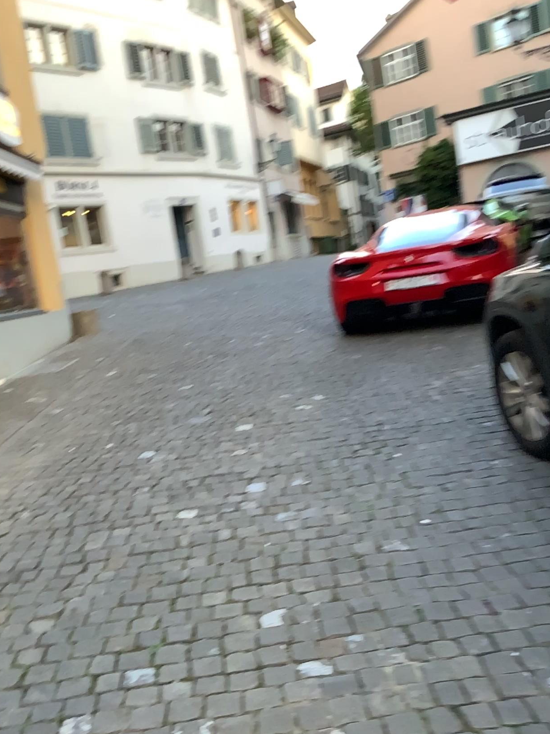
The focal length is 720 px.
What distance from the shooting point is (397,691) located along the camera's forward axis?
2.10m

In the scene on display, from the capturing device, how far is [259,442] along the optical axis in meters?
4.67

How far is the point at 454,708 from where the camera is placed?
6.56 ft

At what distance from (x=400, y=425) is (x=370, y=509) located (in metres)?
1.26

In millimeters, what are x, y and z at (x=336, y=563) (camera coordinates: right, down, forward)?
(248, 787, 2906)

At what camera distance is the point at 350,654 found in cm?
230

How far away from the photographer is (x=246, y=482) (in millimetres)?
3976

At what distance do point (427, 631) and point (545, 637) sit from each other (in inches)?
14.1

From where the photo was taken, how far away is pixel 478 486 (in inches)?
137

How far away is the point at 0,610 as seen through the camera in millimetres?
2895

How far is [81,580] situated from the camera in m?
3.05

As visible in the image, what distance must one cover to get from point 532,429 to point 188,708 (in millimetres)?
2285

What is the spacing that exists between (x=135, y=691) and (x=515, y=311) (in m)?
2.49

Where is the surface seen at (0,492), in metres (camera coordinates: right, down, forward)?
(-1.68, 0.77, 4.38)

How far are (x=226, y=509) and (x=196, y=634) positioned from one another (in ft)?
3.70

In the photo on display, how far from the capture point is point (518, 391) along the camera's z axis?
12.3ft

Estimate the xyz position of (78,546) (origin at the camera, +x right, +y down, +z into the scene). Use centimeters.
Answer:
(-94, 85, 341)
